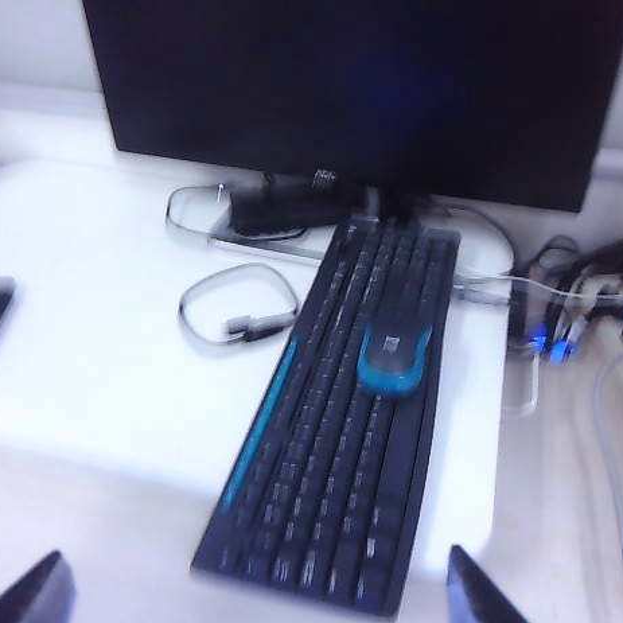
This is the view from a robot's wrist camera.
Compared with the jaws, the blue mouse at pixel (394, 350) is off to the right.
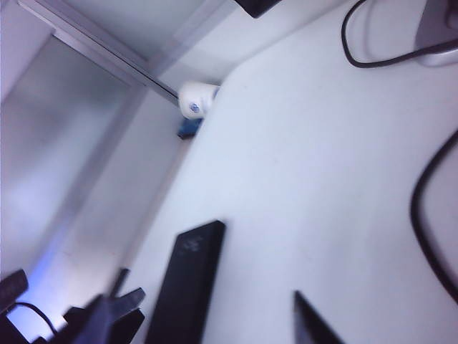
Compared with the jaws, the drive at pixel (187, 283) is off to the left.
